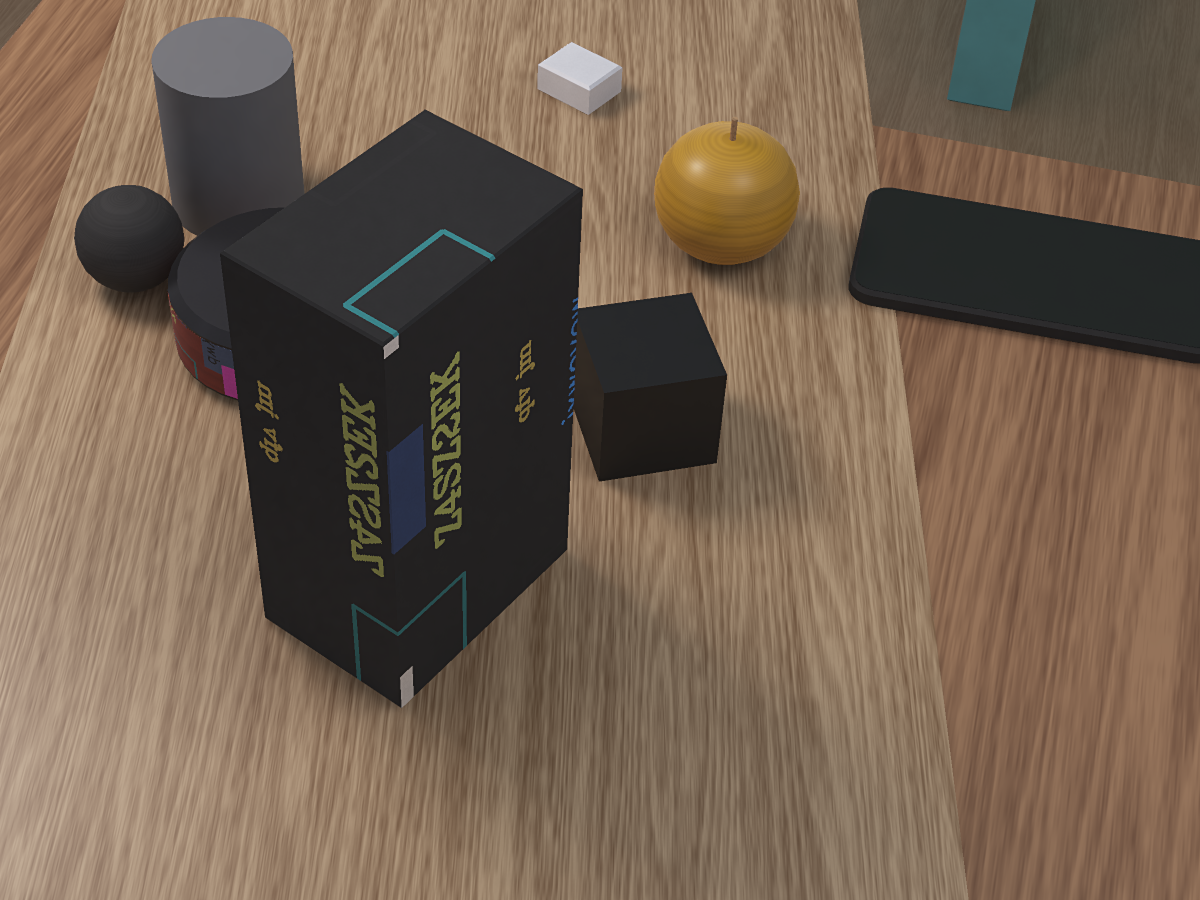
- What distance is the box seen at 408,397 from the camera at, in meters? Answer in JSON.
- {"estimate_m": 0.572}
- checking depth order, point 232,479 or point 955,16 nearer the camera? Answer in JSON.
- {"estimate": "point 232,479"}
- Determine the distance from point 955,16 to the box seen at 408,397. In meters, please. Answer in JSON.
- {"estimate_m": 1.855}
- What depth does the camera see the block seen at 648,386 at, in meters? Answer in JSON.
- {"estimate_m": 0.713}
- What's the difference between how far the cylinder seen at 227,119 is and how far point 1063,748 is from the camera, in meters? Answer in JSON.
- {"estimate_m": 0.119}
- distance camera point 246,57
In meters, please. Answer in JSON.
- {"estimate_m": 0.797}
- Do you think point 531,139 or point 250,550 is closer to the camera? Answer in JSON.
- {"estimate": "point 250,550"}
